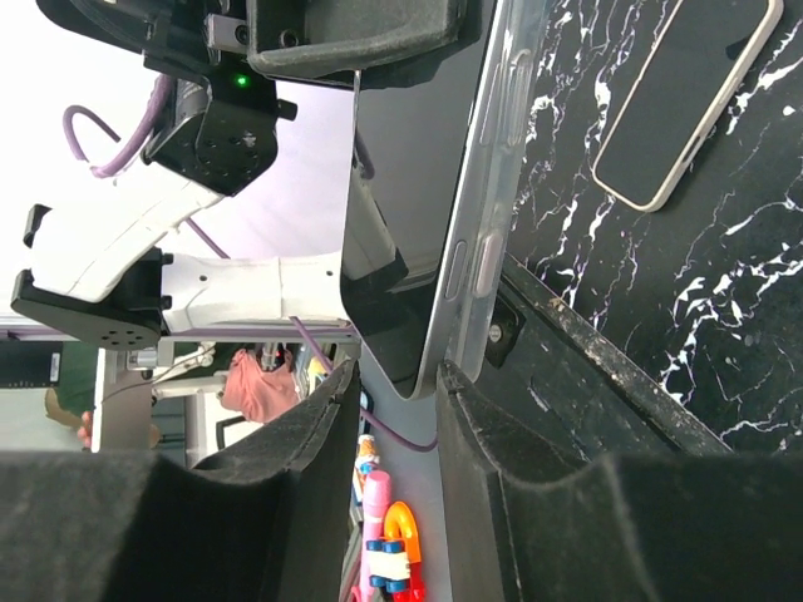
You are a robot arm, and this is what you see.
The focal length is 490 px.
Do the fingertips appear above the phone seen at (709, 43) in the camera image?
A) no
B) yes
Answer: A
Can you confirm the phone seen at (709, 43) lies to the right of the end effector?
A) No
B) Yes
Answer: B
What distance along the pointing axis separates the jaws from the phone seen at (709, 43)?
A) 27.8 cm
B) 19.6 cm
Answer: A
